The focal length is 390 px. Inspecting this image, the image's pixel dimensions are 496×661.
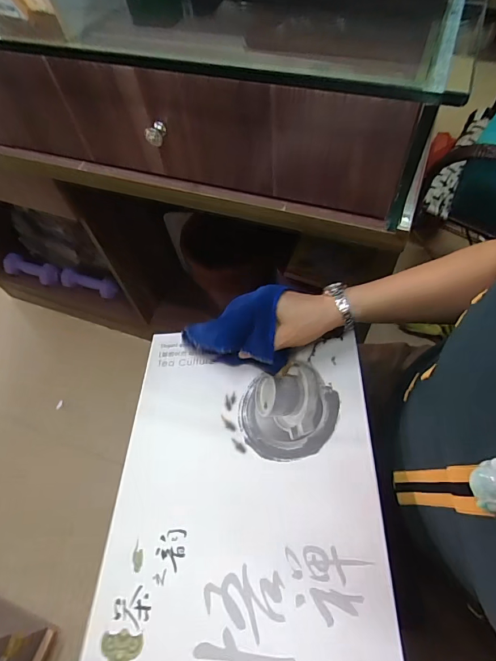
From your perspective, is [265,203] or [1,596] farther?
[1,596]

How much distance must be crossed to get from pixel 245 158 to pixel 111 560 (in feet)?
1.52

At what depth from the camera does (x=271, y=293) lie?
453mm

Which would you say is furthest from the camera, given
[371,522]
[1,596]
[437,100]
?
[1,596]

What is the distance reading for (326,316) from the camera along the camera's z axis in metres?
0.43

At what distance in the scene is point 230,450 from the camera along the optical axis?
431 millimetres

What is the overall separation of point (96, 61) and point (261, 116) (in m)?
0.18

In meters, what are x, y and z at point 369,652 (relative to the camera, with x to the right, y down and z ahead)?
(0.095, 0.251, 0.304)

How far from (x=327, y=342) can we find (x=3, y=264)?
1160mm

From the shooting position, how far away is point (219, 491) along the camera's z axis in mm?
408

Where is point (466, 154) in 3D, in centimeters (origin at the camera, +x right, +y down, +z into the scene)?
(38.1, -30.7, 67.4)

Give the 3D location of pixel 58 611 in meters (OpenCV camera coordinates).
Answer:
(-0.432, 0.641, 0.885)

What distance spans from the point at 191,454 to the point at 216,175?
0.35m

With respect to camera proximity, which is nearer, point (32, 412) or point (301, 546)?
point (301, 546)

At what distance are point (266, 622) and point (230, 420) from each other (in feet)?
0.63

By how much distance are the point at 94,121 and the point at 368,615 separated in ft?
2.00

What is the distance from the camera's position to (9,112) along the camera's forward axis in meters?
0.54

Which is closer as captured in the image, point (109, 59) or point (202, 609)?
point (202, 609)

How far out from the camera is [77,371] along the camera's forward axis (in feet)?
4.11

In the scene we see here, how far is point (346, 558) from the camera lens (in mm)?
345

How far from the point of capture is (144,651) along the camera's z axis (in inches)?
13.23

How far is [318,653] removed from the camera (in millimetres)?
310

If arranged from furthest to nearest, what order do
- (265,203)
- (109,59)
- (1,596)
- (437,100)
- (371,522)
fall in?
(1,596) → (265,203) → (109,59) → (371,522) → (437,100)
